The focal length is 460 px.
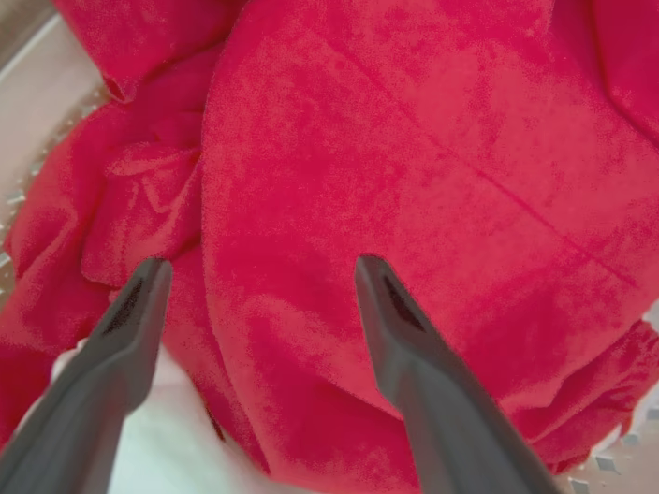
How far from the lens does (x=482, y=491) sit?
0.065 metres

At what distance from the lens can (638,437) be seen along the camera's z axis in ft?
0.548

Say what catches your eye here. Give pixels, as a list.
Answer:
- red clothing (421, 156)

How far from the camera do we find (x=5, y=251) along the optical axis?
0.520 ft

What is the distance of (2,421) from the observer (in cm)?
14.2
